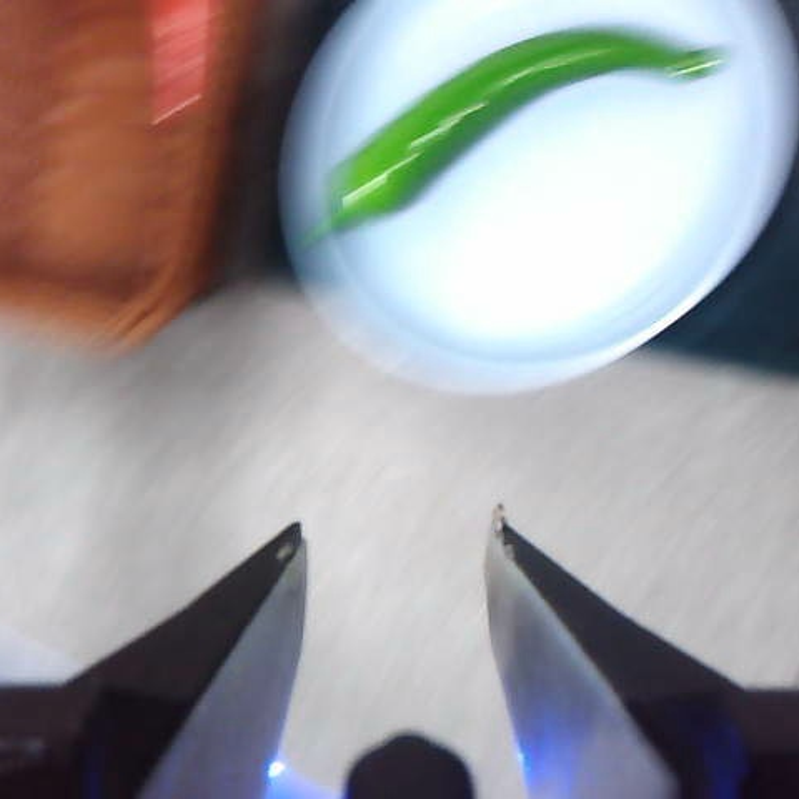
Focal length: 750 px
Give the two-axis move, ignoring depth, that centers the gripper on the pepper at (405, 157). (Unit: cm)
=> I'd say 0.3 cm right and 5.2 cm up.
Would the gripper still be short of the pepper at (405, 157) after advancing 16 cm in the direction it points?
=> yep
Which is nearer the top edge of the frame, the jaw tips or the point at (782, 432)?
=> The point at (782, 432) is nearer the top of the frame than the jaw tips.
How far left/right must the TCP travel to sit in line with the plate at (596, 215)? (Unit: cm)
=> I'd say 8.1 cm right.
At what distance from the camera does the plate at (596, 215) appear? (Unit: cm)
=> 30.7 cm or so.
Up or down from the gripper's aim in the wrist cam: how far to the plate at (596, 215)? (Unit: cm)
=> Nudge it 3.0 cm up.
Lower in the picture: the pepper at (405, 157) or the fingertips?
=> In the picture, the fingertips appear lower than the pepper at (405, 157).
